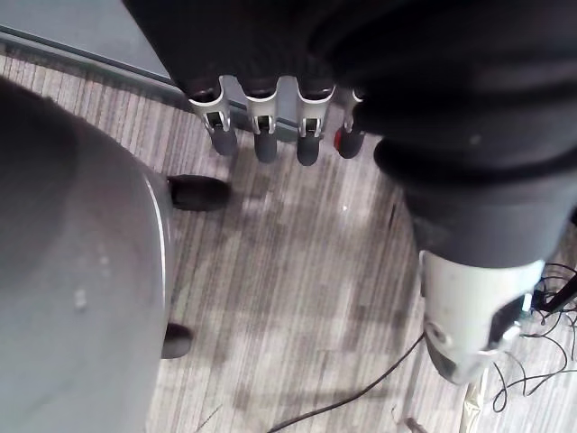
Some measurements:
<question>distance camera the spot at (511, 299)
Tell me briefly.</question>
<answer>In this image, the depth of the spot at (511, 299) is roughly 7.9 centimetres.</answer>
<question>Looking at this photo, what's the depth of the spot at (17, 243)? Tell me briefly.</question>
<answer>The spot at (17, 243) is at a depth of 10.6 centimetres.</answer>
<question>Please give distance of the spot at (65, 96) from the spot at (22, 358). Tell me briefly.</question>
<answer>The 3D distance between the spot at (65, 96) and the spot at (22, 358) comes to 49.7 centimetres.</answer>
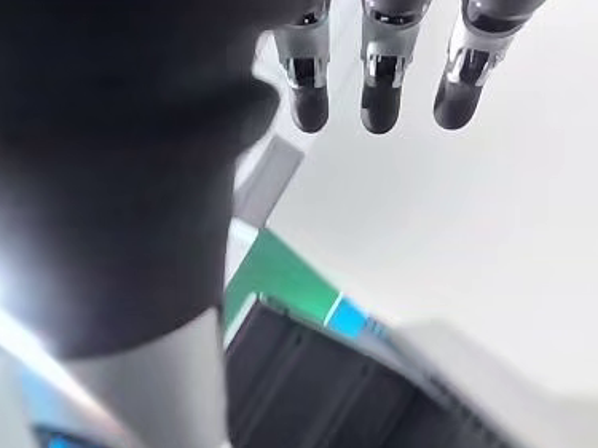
<question>distance camera the spot at (155, 415)
Tell me briefly.</question>
<answer>In this image, the depth of the spot at (155, 415) is roughly 7.7 centimetres.</answer>
<question>Looking at this photo, what's the depth of the spot at (389, 61)? Tell me briefly.</question>
<answer>The spot at (389, 61) is at a depth of 15.2 centimetres.</answer>
<question>Please give distance of the spot at (383, 123) from the spot at (389, 61). Tell me briefly.</question>
<answer>The 3D distance between the spot at (383, 123) and the spot at (389, 61) comes to 4.6 centimetres.</answer>
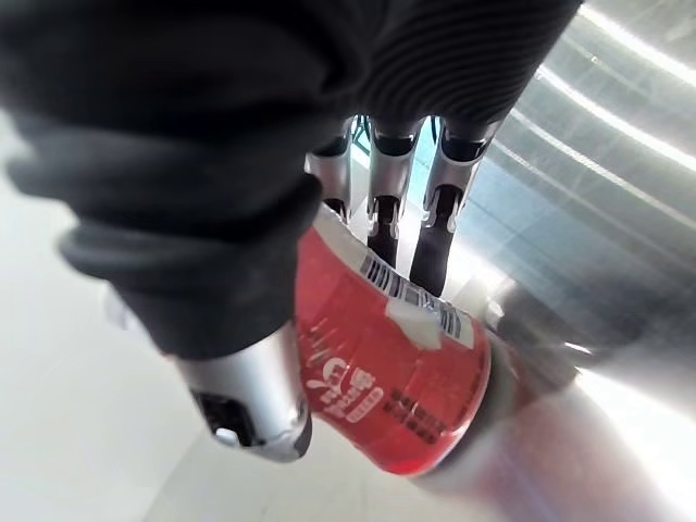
<question>distance camera the spot at (541, 275)
Tell me briefly.</question>
<answer>In this image, the depth of the spot at (541, 275) is roughly 25.7 centimetres.</answer>
<question>Looking at this photo, what's the depth of the spot at (280, 178)? Tell me briefly.</question>
<answer>The spot at (280, 178) is at a depth of 5.5 centimetres.</answer>
<question>Please give distance of the spot at (264, 240) from the spot at (569, 448). Tell me briefly.</question>
<answer>The 3D distance between the spot at (264, 240) and the spot at (569, 448) comes to 20.6 centimetres.</answer>
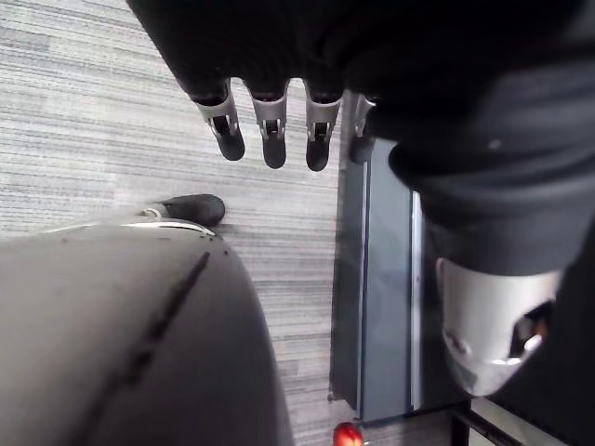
<question>distance camera the spot at (248, 70)
Tell me briefly.</question>
<answer>In this image, the depth of the spot at (248, 70) is roughly 8.0 centimetres.</answer>
<question>Looking at this photo, what's the depth of the spot at (201, 203)? Tell me briefly.</question>
<answer>The spot at (201, 203) is at a depth of 50.3 centimetres.</answer>
<question>Please give distance of the spot at (339, 373) from the spot at (289, 325). Tell me briefly.</question>
<answer>The 3D distance between the spot at (339, 373) and the spot at (289, 325) comes to 16.5 centimetres.</answer>
